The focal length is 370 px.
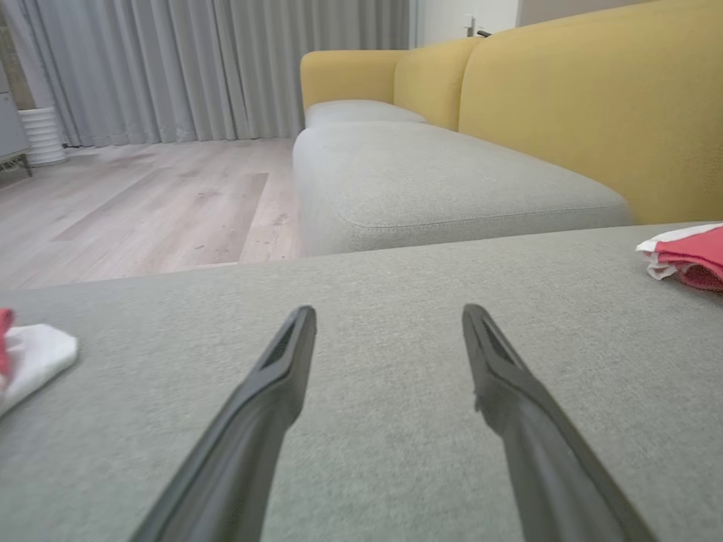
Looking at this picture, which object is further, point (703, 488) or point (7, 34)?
point (7, 34)

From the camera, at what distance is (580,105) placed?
815mm

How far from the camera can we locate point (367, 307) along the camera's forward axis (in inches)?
10.26

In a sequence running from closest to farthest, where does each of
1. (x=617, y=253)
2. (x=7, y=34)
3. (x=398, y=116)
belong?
(x=617, y=253) → (x=398, y=116) → (x=7, y=34)

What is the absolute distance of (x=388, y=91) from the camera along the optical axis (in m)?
2.57

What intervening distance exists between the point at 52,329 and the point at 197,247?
113.3 cm

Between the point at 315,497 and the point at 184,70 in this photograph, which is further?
the point at 184,70

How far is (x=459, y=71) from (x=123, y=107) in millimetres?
2957

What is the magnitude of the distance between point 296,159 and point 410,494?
4.042 ft

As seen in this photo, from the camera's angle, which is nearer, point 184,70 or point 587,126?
point 587,126

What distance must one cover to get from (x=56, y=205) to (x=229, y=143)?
5.287 feet

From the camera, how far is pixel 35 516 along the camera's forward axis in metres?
0.14

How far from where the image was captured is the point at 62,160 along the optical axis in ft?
8.77

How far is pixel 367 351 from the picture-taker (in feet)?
0.71

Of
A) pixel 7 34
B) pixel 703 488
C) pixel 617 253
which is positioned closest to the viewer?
pixel 703 488

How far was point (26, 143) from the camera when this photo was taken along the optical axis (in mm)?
2285

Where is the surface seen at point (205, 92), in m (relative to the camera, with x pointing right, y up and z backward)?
(-1.305, 1.501, -3.213)

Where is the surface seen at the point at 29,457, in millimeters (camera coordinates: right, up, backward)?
(-151, -85, -166)

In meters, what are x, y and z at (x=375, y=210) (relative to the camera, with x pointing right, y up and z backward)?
(0.023, 0.094, -0.577)

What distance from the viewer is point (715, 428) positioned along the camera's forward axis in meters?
0.15

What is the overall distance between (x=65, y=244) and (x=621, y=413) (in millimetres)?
1708

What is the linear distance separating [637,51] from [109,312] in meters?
0.92

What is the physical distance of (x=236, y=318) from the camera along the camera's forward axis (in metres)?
0.26
